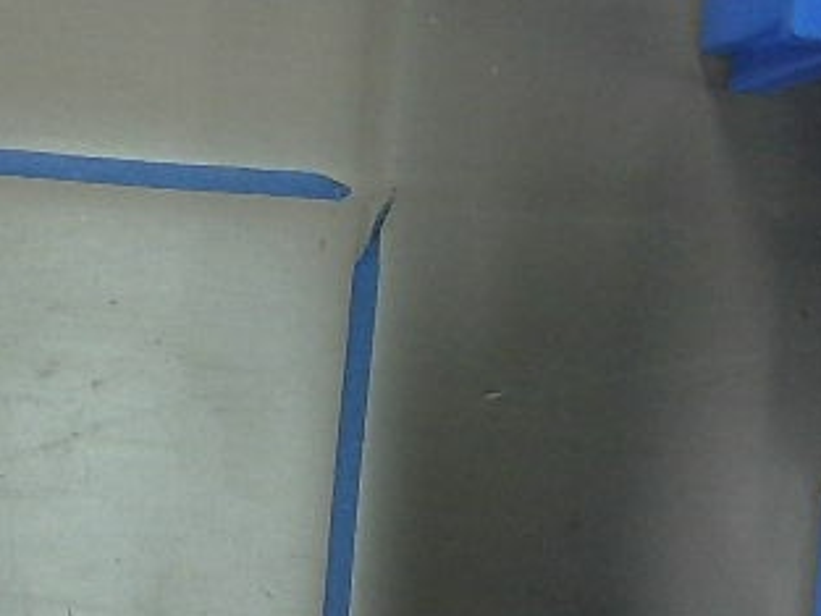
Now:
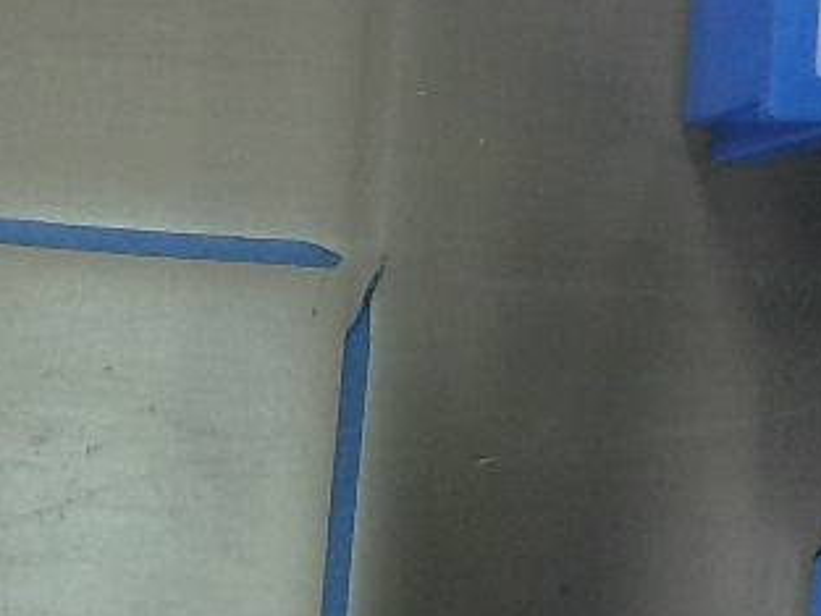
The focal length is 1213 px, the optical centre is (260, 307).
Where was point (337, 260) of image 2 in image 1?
[345, 192]
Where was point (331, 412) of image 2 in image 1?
[339, 347]
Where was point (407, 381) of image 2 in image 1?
[416, 315]
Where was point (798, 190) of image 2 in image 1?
[817, 120]
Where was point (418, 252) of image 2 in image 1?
[428, 184]
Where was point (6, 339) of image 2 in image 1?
[10, 272]
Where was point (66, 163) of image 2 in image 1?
[70, 93]
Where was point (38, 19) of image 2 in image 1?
out of view
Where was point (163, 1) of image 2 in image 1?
out of view
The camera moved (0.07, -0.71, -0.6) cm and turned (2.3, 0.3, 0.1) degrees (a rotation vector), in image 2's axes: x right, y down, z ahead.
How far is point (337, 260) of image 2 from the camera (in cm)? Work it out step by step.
Match in image 1: (345, 192)
Lens distortion: small
Without the rotation = (345, 192) rotated by (-2.3, -0.3, -0.1) degrees = (338, 241)
Disparity in y = 241 - 260 = -19 px
Pixels from centre = 241 - 307 = -66 px
Depth = (focal length * move down - pixels from centre * move ahead) / disparity = (1213 * (-0.71) - (-66) * (-0.6)) / (-19) = (-861.23 - 39.6) / (-19) = -900.83 / (-19) = 47.4 cm
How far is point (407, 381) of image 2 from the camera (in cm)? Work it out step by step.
Match in image 1: (416, 315)
Lens distortion: small
Without the rotation = (416, 315) rotated by (-2.3, -0.3, -0.1) degrees = (410, 363)
Disparity in y = 363 - 381 = -18 px
Pixels from centre = 363 - 307 = 56 px
Depth = (focal length * move down - pixels from centre * move ahead) / disparity = (1213 * (-0.71) - 56 * (-0.6)) / (-18) = (-861.23 - (-33.6)) / (-18) = -827.63 / (-18) = 46.0 cm
